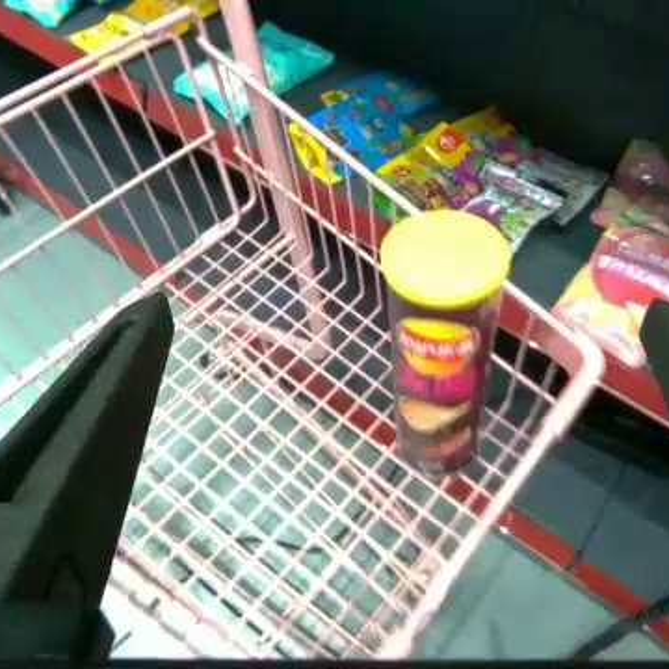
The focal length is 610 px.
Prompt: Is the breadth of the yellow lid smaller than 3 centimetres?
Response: no

